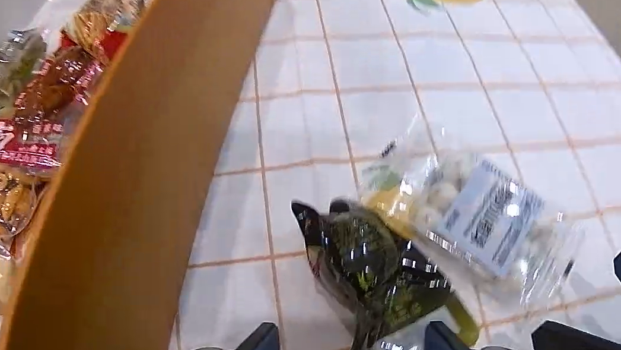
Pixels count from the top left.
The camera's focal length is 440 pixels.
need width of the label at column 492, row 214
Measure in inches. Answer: ~1.5 in
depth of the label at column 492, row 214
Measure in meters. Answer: ~0.208 m
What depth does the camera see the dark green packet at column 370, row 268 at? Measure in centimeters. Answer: ~17.5 cm
